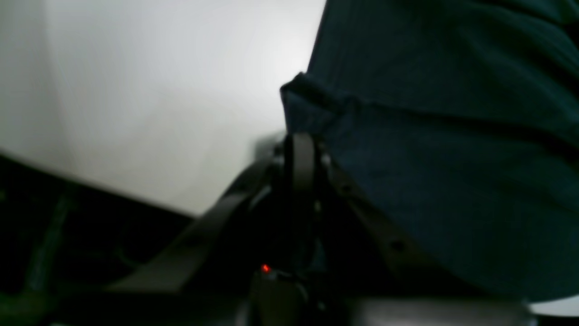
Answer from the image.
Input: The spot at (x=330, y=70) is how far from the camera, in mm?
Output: approximately 169 mm
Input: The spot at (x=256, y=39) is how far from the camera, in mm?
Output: approximately 159 mm
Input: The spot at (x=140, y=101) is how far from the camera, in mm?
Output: approximately 139 mm
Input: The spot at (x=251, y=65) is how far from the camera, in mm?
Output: approximately 156 mm
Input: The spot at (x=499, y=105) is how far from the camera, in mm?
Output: approximately 194 mm
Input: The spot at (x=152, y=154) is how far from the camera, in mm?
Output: approximately 136 mm
